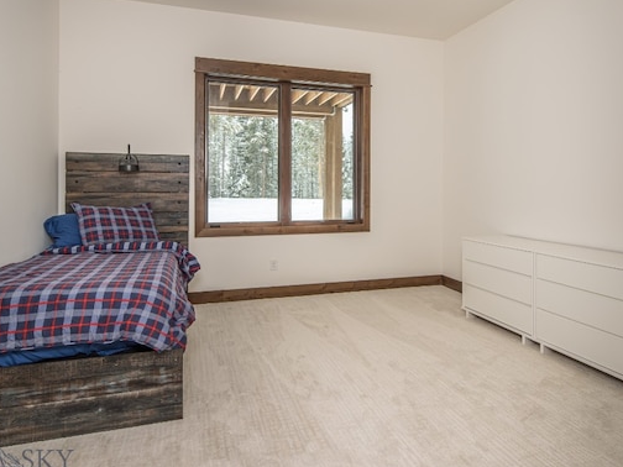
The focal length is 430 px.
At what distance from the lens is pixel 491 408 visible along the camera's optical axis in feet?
6.82

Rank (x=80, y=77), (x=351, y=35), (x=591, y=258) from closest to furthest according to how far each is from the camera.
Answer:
(x=591, y=258)
(x=80, y=77)
(x=351, y=35)

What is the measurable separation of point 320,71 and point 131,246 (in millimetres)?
2459

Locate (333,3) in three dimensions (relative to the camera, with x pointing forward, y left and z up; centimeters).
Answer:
(375, -19, 201)

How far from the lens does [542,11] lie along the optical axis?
3.37m

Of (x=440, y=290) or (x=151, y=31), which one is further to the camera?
(x=440, y=290)

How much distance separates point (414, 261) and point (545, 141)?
6.14 ft

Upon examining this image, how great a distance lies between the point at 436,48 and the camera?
4.71 meters

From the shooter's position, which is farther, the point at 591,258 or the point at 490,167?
the point at 490,167

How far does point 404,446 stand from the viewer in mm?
1769

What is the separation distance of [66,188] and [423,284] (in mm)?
3609

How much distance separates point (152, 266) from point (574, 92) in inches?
123

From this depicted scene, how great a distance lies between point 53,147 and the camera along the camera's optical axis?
3571 mm

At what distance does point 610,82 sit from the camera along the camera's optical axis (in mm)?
2817

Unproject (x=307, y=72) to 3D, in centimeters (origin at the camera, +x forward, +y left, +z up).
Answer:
(423, 4, 158)

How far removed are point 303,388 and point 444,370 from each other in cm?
85

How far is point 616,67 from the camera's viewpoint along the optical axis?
9.11 ft

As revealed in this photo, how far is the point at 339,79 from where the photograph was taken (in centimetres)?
434

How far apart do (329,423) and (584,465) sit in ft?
3.30

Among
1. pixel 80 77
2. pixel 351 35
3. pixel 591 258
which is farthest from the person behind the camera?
pixel 351 35

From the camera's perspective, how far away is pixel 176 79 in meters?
3.93

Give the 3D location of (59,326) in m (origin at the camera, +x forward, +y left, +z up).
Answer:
(1.82, 1.04, -0.39)
